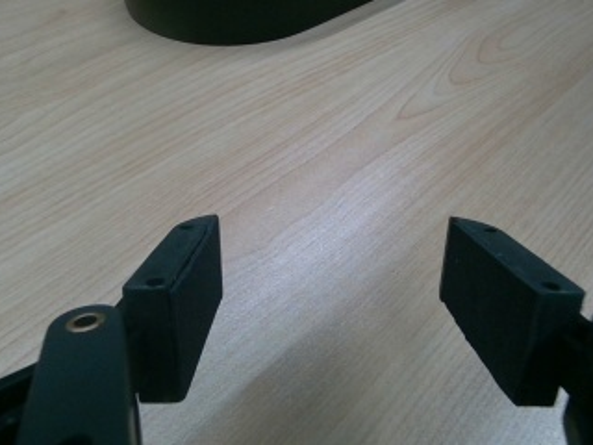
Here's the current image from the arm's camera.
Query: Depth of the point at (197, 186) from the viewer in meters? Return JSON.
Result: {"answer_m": 0.169}
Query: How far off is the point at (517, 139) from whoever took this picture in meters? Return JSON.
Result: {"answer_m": 0.190}
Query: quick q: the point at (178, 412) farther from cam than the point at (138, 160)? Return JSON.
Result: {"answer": false}
